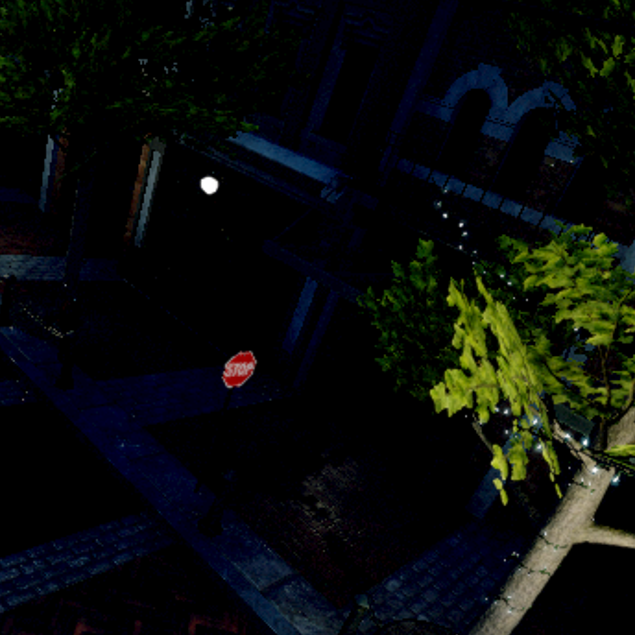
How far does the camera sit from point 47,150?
1547 cm

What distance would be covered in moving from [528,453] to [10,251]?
10.8 meters

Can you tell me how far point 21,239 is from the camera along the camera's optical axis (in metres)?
13.3

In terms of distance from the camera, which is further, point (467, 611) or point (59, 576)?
point (467, 611)

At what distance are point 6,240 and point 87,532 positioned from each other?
9.13 metres

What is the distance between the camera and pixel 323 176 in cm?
1035

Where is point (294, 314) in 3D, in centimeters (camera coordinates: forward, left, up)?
(1090, 47, -2)

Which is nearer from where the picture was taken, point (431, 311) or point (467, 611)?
point (431, 311)

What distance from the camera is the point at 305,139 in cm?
1094

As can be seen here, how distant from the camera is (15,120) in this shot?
24.6 feet

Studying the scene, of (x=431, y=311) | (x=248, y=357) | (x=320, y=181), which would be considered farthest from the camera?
(x=320, y=181)

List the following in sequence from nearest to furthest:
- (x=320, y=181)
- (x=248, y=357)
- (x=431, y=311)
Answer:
1. (x=431, y=311)
2. (x=248, y=357)
3. (x=320, y=181)

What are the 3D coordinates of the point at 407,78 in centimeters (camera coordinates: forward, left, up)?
(977, -123, 341)

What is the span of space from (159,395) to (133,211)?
244 inches

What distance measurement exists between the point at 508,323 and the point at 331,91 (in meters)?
8.00

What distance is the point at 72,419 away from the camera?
24.6 feet

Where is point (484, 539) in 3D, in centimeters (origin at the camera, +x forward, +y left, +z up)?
(858, -243, -330)

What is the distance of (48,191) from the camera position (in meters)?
15.6

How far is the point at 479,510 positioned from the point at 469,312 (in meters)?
6.68

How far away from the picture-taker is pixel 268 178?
1122 centimetres

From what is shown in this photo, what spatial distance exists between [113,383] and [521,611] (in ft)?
21.1

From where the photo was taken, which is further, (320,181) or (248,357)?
(320,181)

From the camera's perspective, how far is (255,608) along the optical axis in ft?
18.5
